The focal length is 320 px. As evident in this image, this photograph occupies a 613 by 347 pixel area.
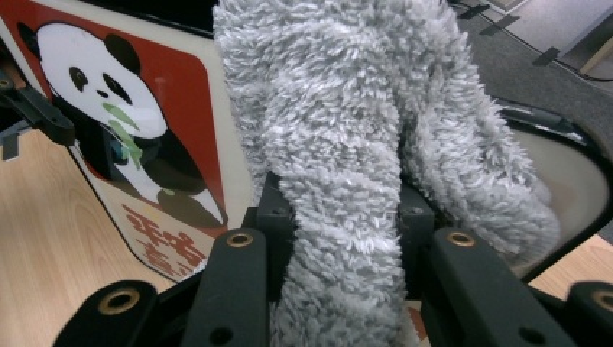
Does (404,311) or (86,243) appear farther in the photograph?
(86,243)

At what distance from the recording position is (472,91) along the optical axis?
3.10 inches

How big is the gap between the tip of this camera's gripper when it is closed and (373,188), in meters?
0.037

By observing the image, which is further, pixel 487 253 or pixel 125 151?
pixel 125 151

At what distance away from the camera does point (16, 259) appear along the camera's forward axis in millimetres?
386

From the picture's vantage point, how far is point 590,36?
4.103 ft

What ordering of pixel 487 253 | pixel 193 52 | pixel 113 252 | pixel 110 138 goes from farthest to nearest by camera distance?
pixel 113 252, pixel 110 138, pixel 193 52, pixel 487 253

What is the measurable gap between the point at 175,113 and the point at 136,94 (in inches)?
0.95

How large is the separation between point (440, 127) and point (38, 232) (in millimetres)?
503

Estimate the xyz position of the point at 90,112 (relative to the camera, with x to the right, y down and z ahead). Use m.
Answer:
(-0.135, -0.038, 0.195)

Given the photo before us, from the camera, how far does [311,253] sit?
7.5 cm

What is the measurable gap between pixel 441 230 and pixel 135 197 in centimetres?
24.4

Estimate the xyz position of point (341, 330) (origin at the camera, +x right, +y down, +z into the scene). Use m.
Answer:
(0.008, 0.036, 0.073)

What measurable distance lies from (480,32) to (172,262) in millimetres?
1620

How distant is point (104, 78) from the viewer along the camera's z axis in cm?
16.6

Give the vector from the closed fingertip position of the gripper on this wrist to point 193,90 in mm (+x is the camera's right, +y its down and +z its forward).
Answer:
(-61, -45, 33)

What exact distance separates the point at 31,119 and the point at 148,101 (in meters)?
0.107

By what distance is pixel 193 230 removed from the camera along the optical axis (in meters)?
0.243

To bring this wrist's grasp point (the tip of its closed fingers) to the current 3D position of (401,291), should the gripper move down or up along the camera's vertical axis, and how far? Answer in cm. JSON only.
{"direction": "down", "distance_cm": 2.2}

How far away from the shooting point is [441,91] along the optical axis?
80 millimetres

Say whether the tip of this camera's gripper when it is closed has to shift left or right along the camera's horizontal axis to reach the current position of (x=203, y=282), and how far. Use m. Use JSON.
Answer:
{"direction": "left", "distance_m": 0.028}

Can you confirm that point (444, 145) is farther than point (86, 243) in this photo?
No

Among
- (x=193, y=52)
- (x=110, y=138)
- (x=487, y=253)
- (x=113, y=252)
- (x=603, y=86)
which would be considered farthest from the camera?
(x=603, y=86)

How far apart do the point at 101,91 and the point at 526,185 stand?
0.663 feet

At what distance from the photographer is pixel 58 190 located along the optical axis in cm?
42.9

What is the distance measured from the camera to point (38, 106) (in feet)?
0.669

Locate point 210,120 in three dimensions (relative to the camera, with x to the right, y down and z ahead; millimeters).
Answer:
(-47, -26, 154)
